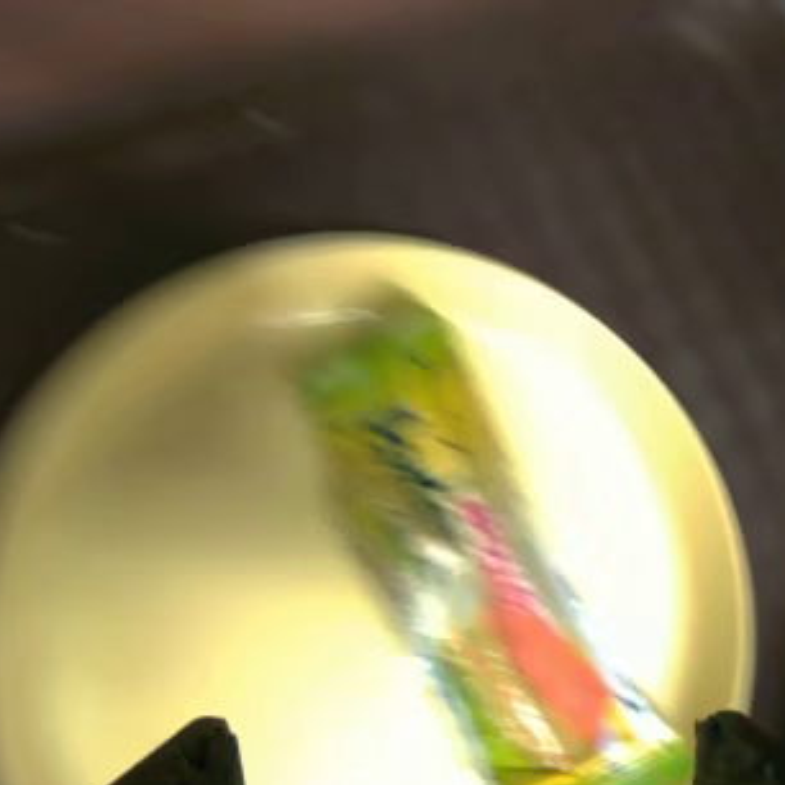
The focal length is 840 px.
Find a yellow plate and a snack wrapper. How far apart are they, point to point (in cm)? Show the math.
Yellow plate: at (162, 604), depth ≈ 20.3 cm
Snack wrapper: at (573, 745), depth ≈ 20.9 cm
Difference across the image ≈ 10.7 cm
Depth difference = 20.9 − 20.3 = 0.6 cm
Total distance = √(difference across the image² + depth difference²) = √(10.7² + 0.6²) = 10.7 cm
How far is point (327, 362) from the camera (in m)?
0.219
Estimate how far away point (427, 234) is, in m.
0.241
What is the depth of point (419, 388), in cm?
21.8
